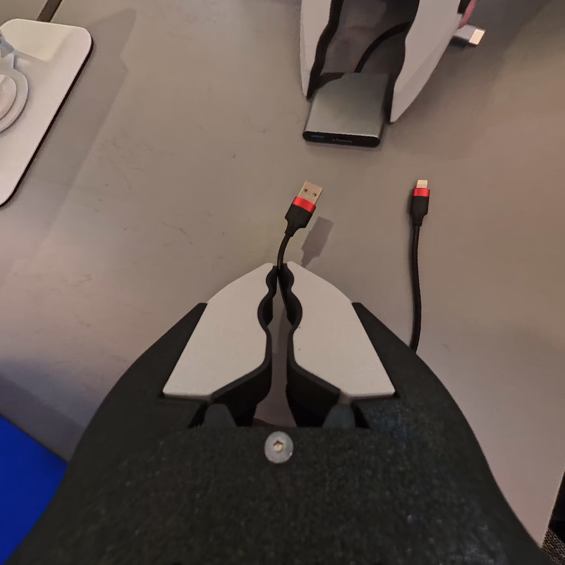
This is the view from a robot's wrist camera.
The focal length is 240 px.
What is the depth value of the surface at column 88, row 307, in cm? approximately 20.5 centimetres
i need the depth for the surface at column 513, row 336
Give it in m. approximately 0.140 metres
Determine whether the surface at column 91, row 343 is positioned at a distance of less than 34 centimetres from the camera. yep
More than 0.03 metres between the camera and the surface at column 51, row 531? yep
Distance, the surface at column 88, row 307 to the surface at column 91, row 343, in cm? approximately 3.2 centimetres
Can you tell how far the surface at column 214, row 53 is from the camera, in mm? approximately 226 millimetres
